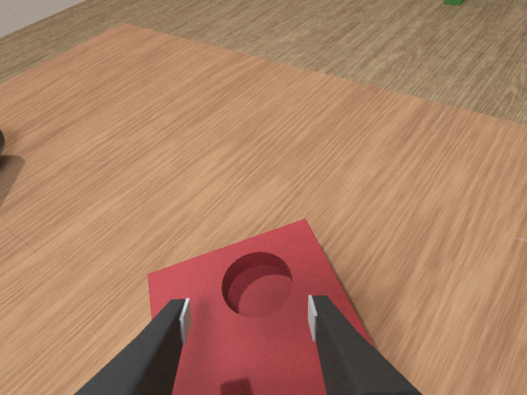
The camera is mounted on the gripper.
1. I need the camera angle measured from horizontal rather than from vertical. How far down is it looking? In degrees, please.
47
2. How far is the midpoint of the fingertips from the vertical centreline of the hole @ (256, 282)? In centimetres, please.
2.7
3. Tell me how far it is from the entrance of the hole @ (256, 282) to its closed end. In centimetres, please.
1.4
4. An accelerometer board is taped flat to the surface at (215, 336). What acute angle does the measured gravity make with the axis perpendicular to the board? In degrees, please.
0
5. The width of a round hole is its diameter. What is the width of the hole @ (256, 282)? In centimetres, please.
3.8
